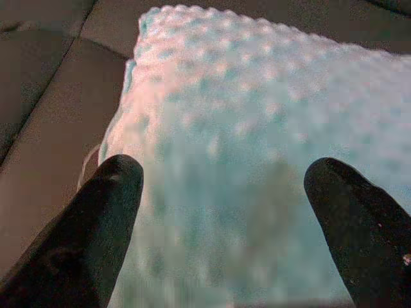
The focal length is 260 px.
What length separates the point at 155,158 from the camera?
0.436 ft

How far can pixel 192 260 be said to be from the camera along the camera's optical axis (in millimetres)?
118

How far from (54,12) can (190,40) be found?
18.2 cm

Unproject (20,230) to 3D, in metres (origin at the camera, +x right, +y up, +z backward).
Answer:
(-0.134, -0.054, -0.181)

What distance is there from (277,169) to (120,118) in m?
0.097

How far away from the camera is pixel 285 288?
0.369ft

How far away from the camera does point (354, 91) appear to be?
0.167 metres

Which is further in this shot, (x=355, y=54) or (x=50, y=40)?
(x=50, y=40)

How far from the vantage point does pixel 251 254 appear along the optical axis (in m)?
0.118

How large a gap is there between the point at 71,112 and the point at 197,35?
126 mm

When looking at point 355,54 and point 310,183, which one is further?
point 355,54

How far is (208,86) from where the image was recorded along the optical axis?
0.152m

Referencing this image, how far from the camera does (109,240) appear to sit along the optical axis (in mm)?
70

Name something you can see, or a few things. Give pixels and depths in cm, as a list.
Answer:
- pillow (256, 115): 14.4 cm

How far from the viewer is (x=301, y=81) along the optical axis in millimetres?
166

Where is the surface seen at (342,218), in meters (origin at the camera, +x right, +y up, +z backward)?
(0.042, -0.020, -0.081)

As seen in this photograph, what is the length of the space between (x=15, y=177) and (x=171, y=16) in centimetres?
17.3

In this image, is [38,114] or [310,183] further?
[38,114]
